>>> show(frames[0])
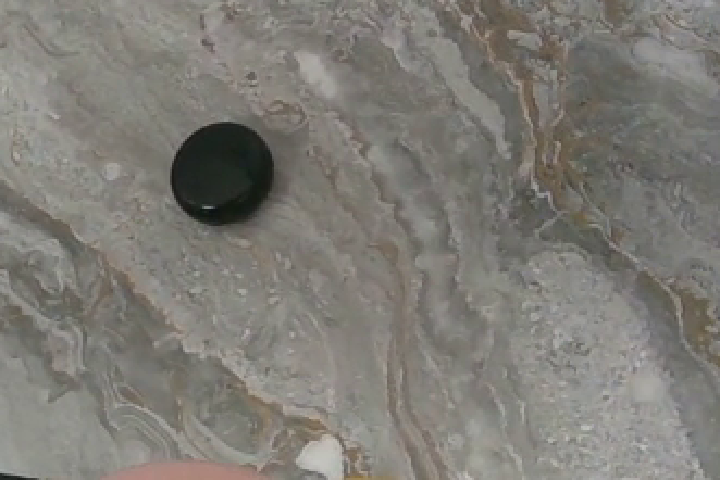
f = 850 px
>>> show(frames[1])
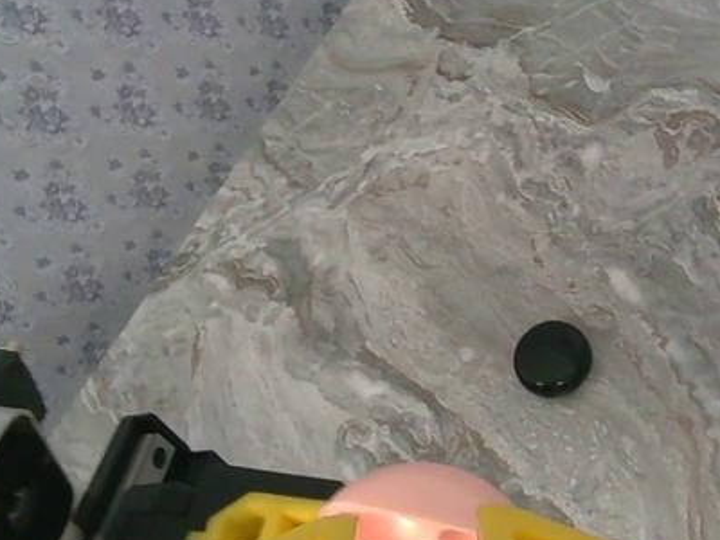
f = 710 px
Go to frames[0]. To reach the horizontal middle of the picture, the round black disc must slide right.
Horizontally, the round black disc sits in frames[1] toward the right.
